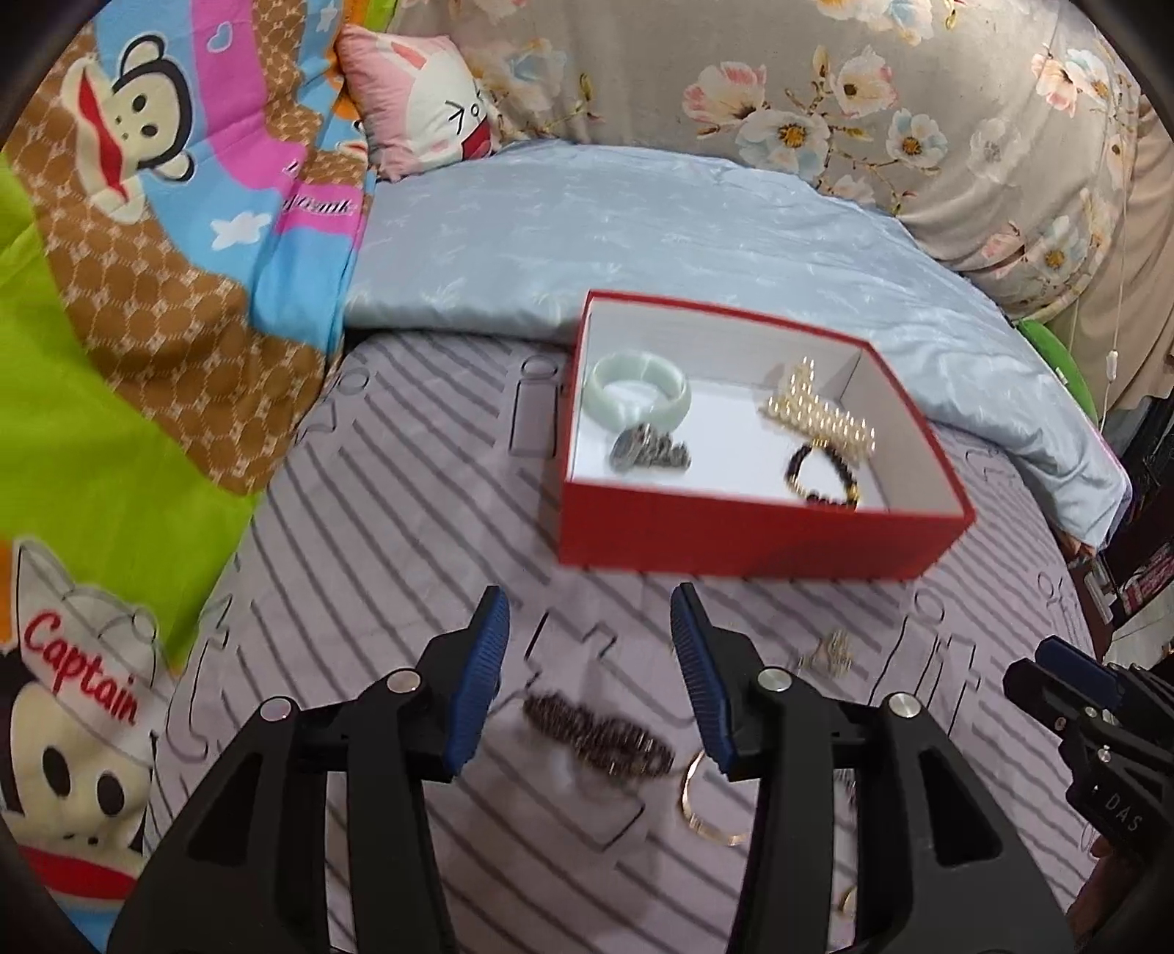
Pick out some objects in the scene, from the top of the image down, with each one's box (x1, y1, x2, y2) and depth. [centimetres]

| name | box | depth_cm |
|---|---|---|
| light blue blanket | [345, 142, 1131, 546] | 41.1 |
| red box | [558, 291, 974, 580] | 18.1 |
| pale green bangle | [582, 352, 691, 433] | 28.2 |
| pearl hair clip | [761, 357, 875, 465] | 30.0 |
| black beaded bracelet | [522, 692, 674, 779] | 16.2 |

